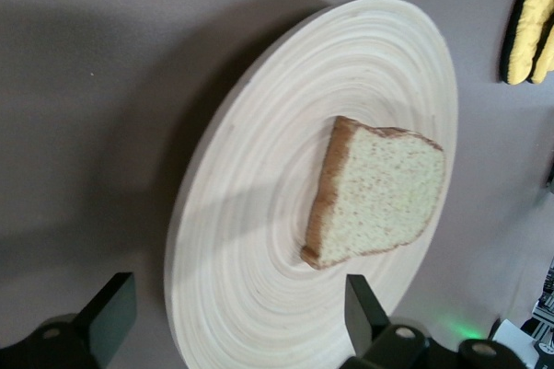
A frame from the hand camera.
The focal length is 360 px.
left/right distance from the fingertips to the bread at pixel (381, 179)
Roughly is fine. -> That's 11 cm right.
Is the robot's tool lined up with the plate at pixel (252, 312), allowing 2 cm of error? (Y/N) -> N.
Along the gripper's forward direction, how far do the fingertips have left to the plate? Roughly is fine. -> Something like 8 cm.
Gripper-frame vertical error to the bread at pixel (381, 179)? Roughly is fine. -> Move 4 cm up.
find the forward offset of the bread at pixel (381, 179) from the fingertips along the tool axis
Roughly is fine. -> 13 cm along the approach axis.
